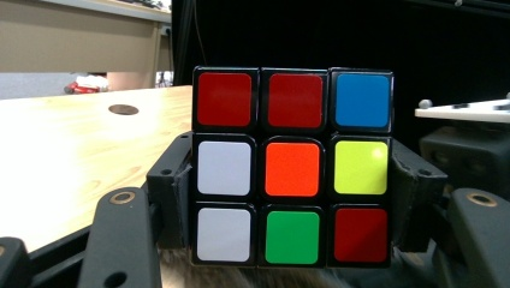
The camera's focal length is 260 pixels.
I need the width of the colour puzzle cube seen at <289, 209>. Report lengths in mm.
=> 63mm
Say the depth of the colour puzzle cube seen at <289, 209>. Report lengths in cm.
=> 8.5cm
